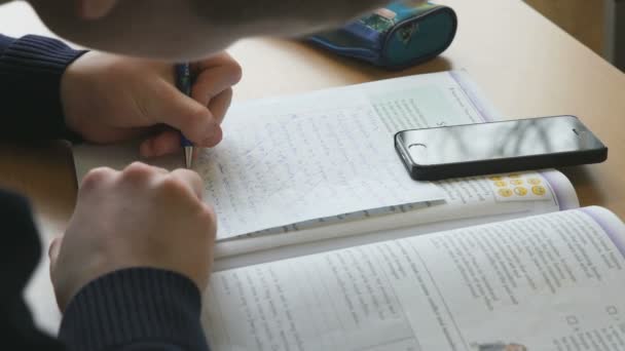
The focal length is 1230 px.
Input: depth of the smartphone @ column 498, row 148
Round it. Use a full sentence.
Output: The image puts the smartphone @ column 498, row 148 at a depth of 73 cm.
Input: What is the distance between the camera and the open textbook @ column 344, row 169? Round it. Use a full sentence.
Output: Measured from the camera, the open textbook @ column 344, row 169 is 73 cm away.
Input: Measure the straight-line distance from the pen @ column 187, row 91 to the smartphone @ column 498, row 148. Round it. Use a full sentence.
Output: The smartphone @ column 498, row 148 lies at a distance from the pen @ column 187, row 91 of about 20 cm.
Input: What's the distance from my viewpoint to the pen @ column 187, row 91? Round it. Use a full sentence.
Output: Along the camera's viewing axis, the pen @ column 187, row 91 is 77 cm out.
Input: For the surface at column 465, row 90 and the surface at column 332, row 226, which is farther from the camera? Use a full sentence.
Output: Of the surface at column 465, row 90 and the surface at column 332, row 226, the one farther from the camera is the surface at column 465, row 90.
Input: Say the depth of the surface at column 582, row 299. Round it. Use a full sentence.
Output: The surface at column 582, row 299 sits 64 cm from the camera.
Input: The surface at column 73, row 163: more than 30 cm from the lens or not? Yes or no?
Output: yes
